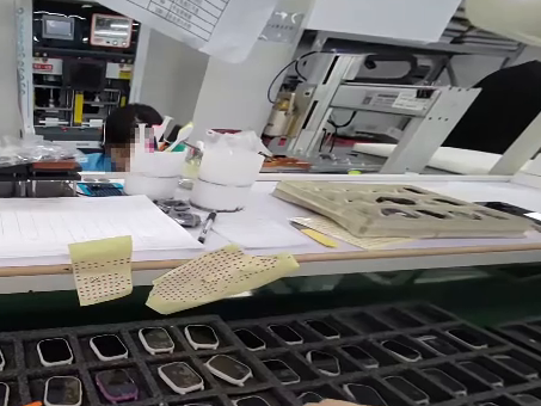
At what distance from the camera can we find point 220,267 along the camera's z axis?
46.4 centimetres

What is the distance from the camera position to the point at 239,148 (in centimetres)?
61.4

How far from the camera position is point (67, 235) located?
404 mm

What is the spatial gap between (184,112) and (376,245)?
3.133 metres

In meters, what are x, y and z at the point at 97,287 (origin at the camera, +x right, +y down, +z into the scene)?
(-0.173, 0.116, 0.380)

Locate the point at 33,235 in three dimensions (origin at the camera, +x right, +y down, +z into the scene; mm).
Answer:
(-255, 38, 382)

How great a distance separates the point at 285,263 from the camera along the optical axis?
1.634 ft

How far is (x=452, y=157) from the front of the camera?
1.526 meters

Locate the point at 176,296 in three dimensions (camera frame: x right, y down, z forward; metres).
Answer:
(-0.101, 0.149, 0.460)

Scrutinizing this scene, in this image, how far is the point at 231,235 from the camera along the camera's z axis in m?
0.532

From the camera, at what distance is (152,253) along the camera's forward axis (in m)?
0.435

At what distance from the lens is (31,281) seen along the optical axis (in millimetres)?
341

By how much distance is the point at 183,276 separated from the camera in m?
0.445
